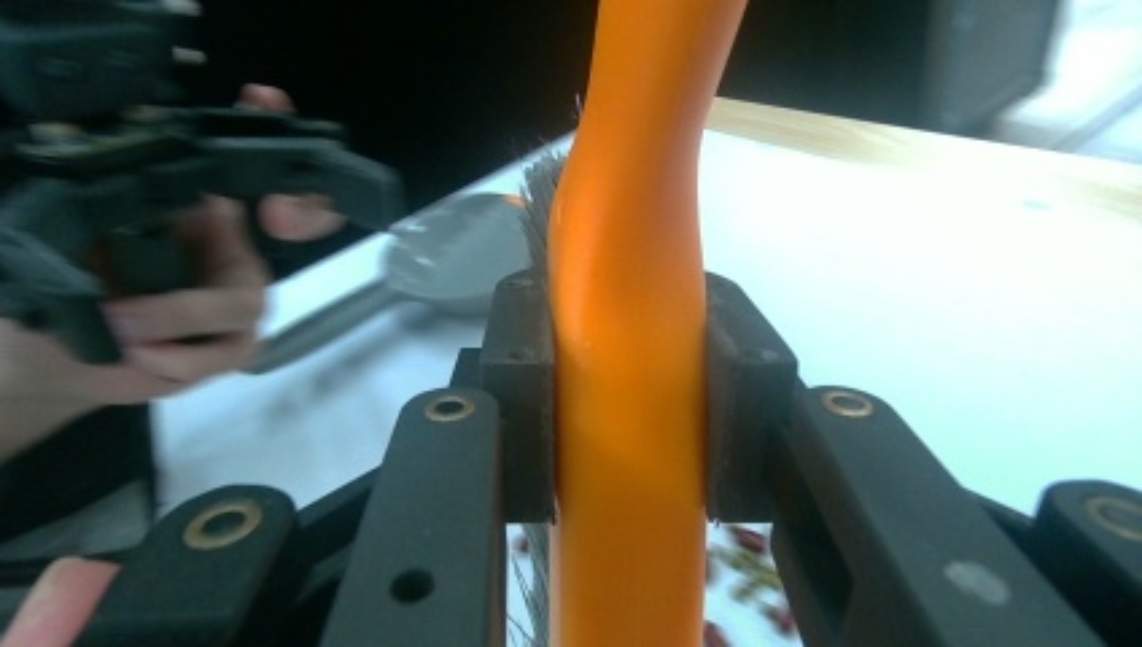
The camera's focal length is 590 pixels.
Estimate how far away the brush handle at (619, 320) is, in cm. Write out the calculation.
Actual size ≈ 2.1 cm
Opposite edges: (554, 316), (705, 327)
Size in the image = √((705 − 554)² + (327 − 316)²) = 151 px
Distance from the camera = focal length × actual size ÷ size in the image = 590 × 2.1 ÷ 151 = 8.2 cm
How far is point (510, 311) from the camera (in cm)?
9.2
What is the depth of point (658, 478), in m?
0.079
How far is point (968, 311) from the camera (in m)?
0.285
